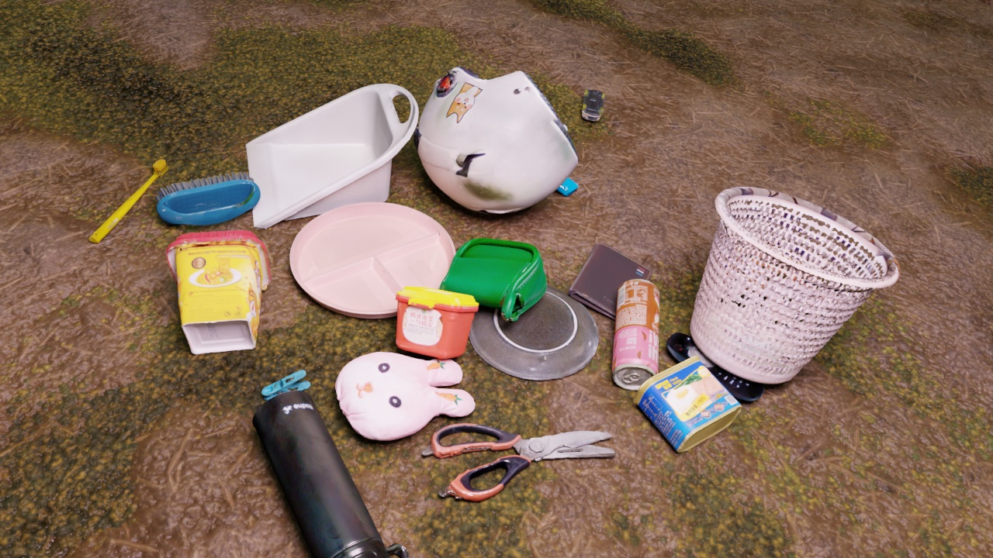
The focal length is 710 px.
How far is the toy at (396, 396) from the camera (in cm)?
83.8
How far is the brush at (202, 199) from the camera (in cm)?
102.7
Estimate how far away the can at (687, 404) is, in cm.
86.9
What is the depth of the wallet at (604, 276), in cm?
103.0
